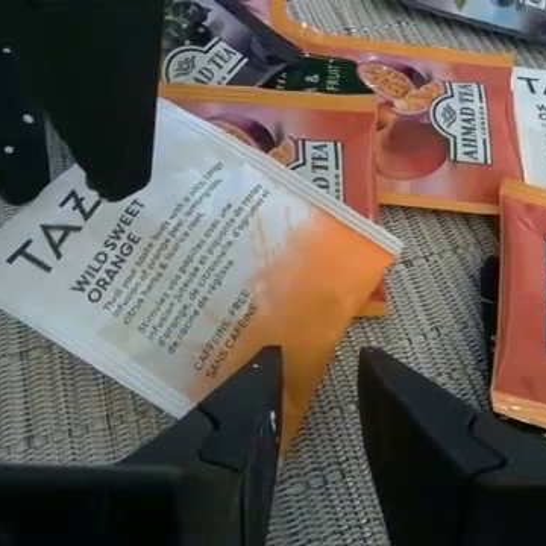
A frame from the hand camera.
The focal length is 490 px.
* **vertical gripper jog to the white TAZO packet in wrist frame:** 2 cm up
* **the white TAZO packet offset from gripper (L/R):** 3 cm to the left
